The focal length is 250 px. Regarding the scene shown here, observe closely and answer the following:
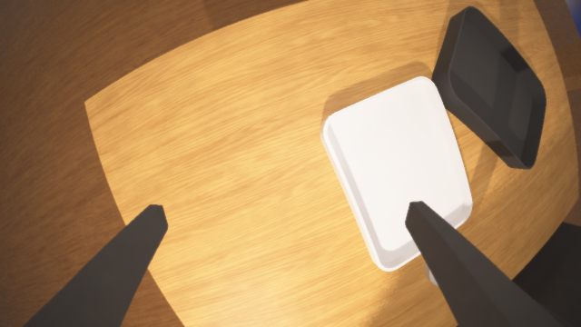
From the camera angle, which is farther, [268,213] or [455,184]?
[455,184]

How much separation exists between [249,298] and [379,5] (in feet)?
1.64

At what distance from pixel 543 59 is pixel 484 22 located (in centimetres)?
30.7

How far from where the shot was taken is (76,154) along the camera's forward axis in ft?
3.68

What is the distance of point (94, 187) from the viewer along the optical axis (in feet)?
3.75

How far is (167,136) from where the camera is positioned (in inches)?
12.59

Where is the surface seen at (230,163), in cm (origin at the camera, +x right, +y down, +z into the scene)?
(-8.0, -0.1, 33.0)

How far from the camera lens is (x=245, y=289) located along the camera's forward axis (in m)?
0.34

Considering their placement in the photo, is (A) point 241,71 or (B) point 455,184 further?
(B) point 455,184

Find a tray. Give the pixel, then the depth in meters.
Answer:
(397, 165), 0.351 meters

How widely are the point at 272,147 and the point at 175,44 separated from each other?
3.853ft

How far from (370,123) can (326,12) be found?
7.07 inches

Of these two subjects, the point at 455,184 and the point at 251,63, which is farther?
the point at 455,184

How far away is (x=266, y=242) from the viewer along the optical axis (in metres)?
0.34

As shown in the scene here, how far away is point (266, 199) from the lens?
338mm

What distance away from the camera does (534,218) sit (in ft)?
1.32

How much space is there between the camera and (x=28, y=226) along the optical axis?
3.563ft

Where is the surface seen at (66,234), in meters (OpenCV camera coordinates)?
(-1.424, 0.454, 1.130)
